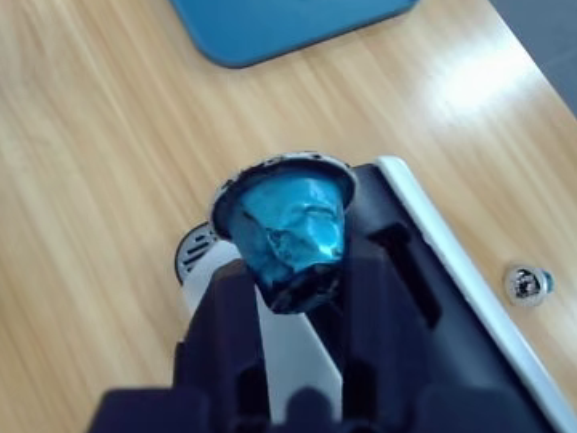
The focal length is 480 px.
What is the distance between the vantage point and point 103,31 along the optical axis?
1.411 feet

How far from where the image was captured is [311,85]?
443 millimetres

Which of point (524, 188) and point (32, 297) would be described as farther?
point (524, 188)

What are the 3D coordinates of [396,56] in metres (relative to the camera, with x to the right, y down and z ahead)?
(0.103, -0.150, 0.472)

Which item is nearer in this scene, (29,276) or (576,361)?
(29,276)

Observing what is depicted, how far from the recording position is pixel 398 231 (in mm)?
158

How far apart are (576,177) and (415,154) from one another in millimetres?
162

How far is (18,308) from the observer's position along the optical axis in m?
0.33

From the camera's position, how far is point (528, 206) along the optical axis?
43.0cm

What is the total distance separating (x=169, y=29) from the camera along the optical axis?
441mm

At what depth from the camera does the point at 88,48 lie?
42.1 centimetres

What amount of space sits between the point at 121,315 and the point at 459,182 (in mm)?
305

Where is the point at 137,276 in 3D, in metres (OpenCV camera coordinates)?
(-0.112, 0.045, 0.353)

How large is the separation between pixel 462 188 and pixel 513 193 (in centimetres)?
5.0

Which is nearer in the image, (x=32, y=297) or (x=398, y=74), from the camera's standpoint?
(x=32, y=297)

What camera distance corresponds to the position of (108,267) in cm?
35.3

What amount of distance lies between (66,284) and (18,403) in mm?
85

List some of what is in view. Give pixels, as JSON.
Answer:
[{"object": "teal coffee capsule", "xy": [287, 233]}]
